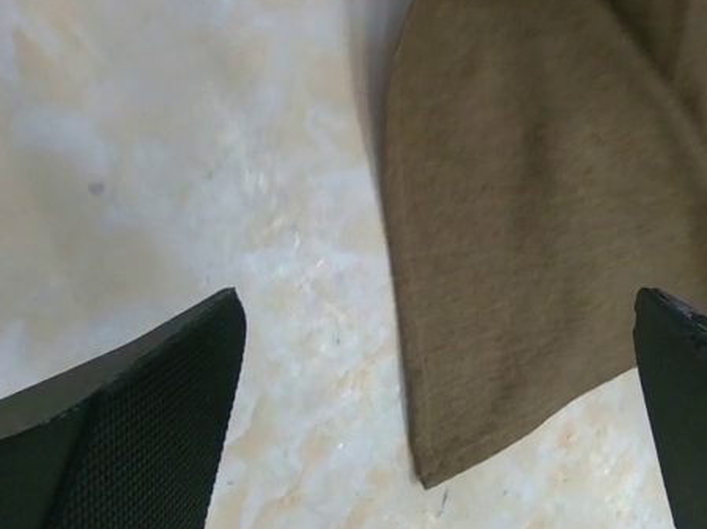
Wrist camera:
Test item: indicate whether the whole napkin at (597,93) is located left or right of the gripper.
Options: left | right
right
find the forward offset of the whole napkin at (597,93) from the fingertips along the approach axis
Options: 16.4 centimeters | 8.5 centimeters
16.4 centimeters
